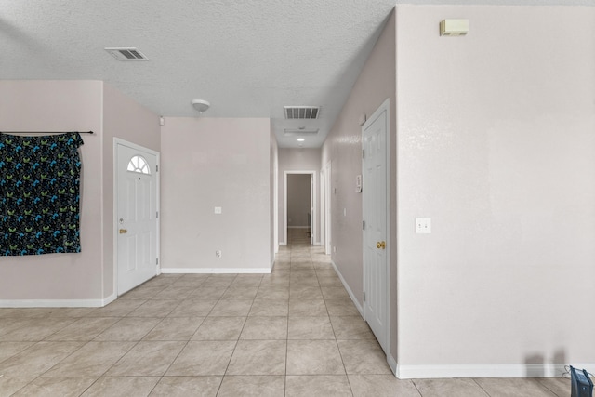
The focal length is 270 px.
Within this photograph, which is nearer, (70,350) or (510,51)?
(510,51)

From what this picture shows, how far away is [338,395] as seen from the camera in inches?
71.6

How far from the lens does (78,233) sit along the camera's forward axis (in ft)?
10.7

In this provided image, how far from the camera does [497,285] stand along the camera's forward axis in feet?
6.57

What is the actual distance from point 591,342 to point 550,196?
1122mm

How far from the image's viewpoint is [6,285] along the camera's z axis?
328 cm

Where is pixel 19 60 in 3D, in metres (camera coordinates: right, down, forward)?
(-2.94, -1.46, 2.85)

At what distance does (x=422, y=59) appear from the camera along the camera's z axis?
78.6 inches

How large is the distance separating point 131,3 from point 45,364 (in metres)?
2.91

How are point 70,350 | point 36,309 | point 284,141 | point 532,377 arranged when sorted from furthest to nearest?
point 284,141 → point 36,309 → point 70,350 → point 532,377

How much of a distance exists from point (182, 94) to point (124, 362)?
10.5ft

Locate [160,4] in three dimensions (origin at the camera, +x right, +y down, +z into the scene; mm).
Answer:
(-1028, -1457, 2020)

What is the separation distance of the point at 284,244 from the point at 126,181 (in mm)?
4780

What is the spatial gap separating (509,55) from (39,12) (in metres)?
3.63

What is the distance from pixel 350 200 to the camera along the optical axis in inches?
146

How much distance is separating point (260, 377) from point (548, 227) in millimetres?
2424

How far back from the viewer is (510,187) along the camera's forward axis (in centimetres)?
202

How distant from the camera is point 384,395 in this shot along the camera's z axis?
71.4 inches

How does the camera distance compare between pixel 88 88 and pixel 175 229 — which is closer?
pixel 88 88

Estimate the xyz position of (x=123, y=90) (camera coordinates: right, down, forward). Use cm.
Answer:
(-234, -145, 361)

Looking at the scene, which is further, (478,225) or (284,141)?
(284,141)

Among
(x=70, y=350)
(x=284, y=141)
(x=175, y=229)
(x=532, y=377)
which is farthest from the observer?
(x=284, y=141)

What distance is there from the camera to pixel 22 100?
3305 mm
